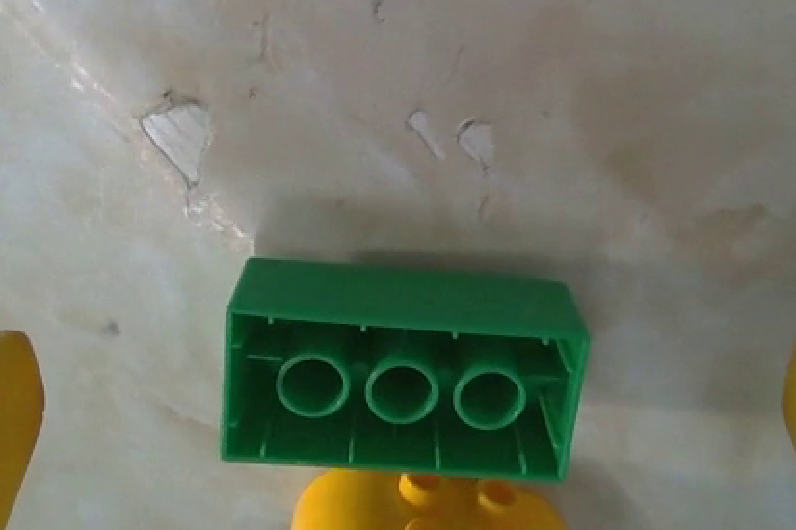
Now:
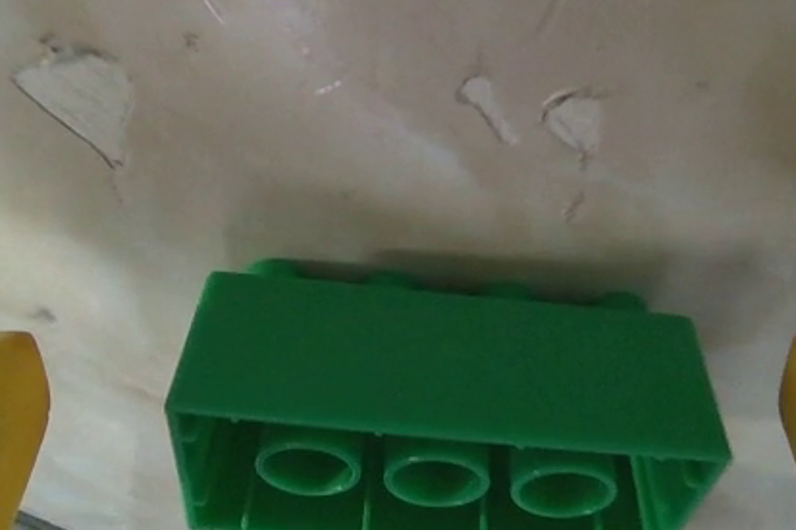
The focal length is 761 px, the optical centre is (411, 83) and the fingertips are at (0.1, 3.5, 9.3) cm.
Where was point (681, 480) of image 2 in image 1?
[561, 365]
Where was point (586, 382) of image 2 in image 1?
[498, 302]
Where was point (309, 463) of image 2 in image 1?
[313, 380]
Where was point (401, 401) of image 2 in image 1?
[379, 308]
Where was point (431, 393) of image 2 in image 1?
[398, 305]
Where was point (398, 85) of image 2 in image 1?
[371, 119]
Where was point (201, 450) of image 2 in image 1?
[241, 367]
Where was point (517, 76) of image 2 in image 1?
[440, 110]
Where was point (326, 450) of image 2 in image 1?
[327, 360]
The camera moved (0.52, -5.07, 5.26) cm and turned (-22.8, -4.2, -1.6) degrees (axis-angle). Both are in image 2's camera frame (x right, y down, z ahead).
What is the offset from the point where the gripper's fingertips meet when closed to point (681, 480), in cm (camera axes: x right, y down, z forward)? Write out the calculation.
Same point in image 1: (561, 365)
Lens distortion: small
Corrected for the turn = (561, 365) rotated by (22.8, 4.2, 1.6) degrees = (606, 57)
Disparity in y = 57 - 480 = -423 px
Pixels from centre = 57 - 83 = -26 px
Depth = (focal length * move down - pixels from centre * move ahead) / disparity = (761 * (-5.07) - (-26) * 5.26) / (-423) = (-3858.27 - (-136.76)) / (-423) = -3721.51 / (-423) = 8.8 cm
Right of the camera = (x - centre x) * depth / focal length = (681 - 411) * 8.8 / 761 = 3.1 cm
Down from the camera = (y - centre y) * depth / focal length = (480 - 83) * 8.8 / 761 = 4.6 cm
From the fingertips = (right, down, depth) - fingertips = (3.1, 4.6, 8.8) - (0.1, 3.5, 9.3) = (3.0, 1.1, -0.5) cm
Between the fingers? maybe
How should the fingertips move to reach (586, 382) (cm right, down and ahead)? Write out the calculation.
Same point in image 1: (498, 302)
Lens distortion: small
Corrected for the turn = (498, 302) rotated by (22.8, 4.2, 1.6) degrees = (550, -3)
Disparity in y = -3 - 382 = -385 px
Pixels from centre = -3 - 83 = -86 px
Depth = (focal length * move down - pixels from centre * move ahead) / disparity = (761 * (-5.07) - (-86) * 5.26) / (-385) = (-3858.27 - (-452.36)) / (-385) = -3405.91 / (-385) = 8.8 cm
Right of the camera = (x - centre x) * depth / focal length = (586 - 411) * 8.8 / 761 = 2.0 cm
Down from the camera = (y - centre y) * depth / focal length = (382 - 83) * 8.8 / 761 = 3.5 cm
From the fingertips = (right, down, depth) - fingertips = (2.0, 3.5, 8.8) - (0.1, 3.5, 9.3) = (1.9, 0.0, -0.5) cm
Between the fingers? yes
